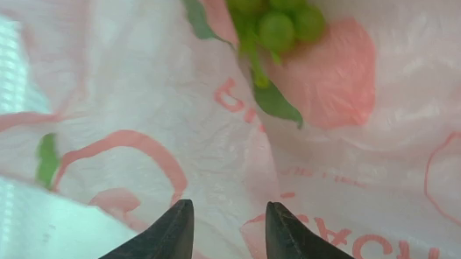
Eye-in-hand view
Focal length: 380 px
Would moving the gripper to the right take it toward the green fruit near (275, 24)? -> Yes.
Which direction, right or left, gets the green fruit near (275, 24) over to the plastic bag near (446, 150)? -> right
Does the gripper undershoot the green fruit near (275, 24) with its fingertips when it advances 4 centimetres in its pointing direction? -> Yes.
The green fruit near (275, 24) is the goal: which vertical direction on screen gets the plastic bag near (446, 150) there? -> up
